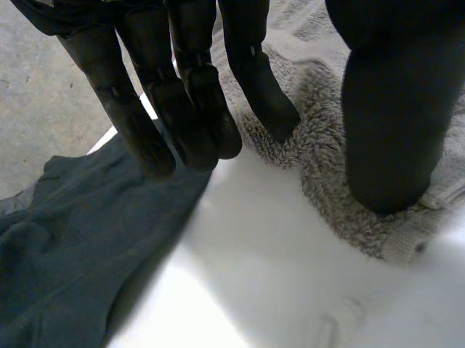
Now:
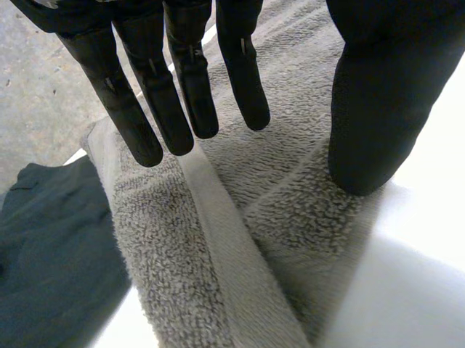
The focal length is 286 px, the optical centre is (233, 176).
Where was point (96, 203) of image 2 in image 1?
[136, 168]
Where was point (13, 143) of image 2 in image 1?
[36, 137]
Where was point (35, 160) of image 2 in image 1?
[58, 153]
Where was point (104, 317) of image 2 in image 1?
[168, 249]
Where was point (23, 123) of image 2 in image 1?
[44, 118]
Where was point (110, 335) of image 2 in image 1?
[178, 261]
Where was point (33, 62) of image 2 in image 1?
[49, 58]
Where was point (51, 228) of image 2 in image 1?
[96, 193]
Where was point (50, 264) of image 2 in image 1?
[102, 221]
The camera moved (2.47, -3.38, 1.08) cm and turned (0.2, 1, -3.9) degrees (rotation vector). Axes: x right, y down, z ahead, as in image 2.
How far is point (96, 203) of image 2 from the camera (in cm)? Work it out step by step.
Same point in image 1: (136, 168)
Lens distortion: small
Without the rotation = (136, 168) rotated by (-0.2, -1, 3.9) degrees = (131, 162)
Shift in y = 162 - 203 = -41 px
Pixels from centre = 162 - 176 = -14 px
Depth = (focal length * move down - pixels from centre * move ahead) / shift = (286 * (-3.38) - (-14) * 1.08) / (-41) = (-966.68 - (-15.12)) / (-41) = -951.56 / (-41) = 23.2 cm
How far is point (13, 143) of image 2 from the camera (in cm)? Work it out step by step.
Same point in image 1: (36, 137)
Lens distortion: small
Without the rotation = (36, 137) rotated by (-0.2, -1, 3.9) degrees = (32, 124)
Shift in x = 32 - 13 = 19 px
Pixels from centre = 32 - 233 = -201 px
Depth = (focal length * move right - pixels from centre * move ahead) / shift = (286 * 2.47 - (-201) * 1.08) / 19 = (706.42 - (-217.08)) / 19 = 923.5 / 19 = 48.6 cm
